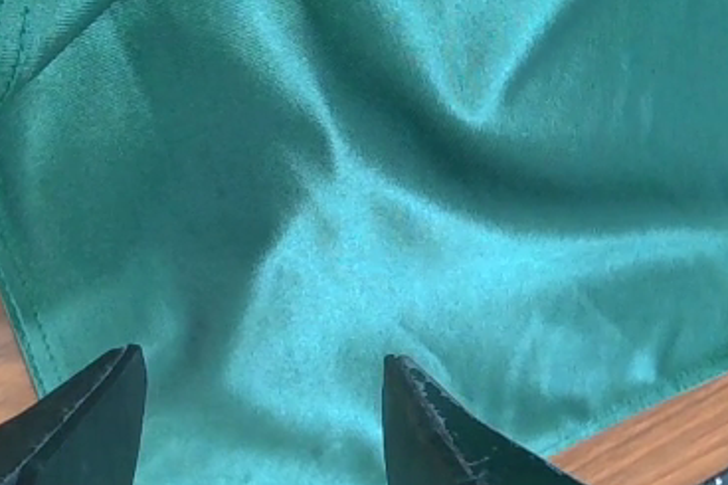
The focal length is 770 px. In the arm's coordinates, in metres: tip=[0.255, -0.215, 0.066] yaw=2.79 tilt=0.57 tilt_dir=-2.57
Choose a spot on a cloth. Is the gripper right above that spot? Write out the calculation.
Cloth: pixel (503, 74)
Where the gripper would land: (190, 259)
Gap right in the picture ≈ 0.089 m
Gap up in the picture ≈ 0.041 m
Picture right, in the arm's axes = (cos(yaw), sin(yaw)) = (cos(2.79), sin(2.79)) = (-0.939, 0.344)
Picture up, in the arm's axes = (-sin(yaw), cos(yaw)) = (-0.344, -0.939)
Move = gap right × picture right + gap up × picture up = 0.089 × (-0.939, 0.344) + 0.041 × (-0.344, -0.939) = (-0.098, -0.008) m
Target = tip + move = (0.255, -0.215) + (-0.098, -0.008) = (0.157, -0.223) m
Length of the move = √((-0.098)² + (-0.008)²) = 0.098 m
Lined up (within 0.02 m)? 0.098 ≥ 0.02, so no
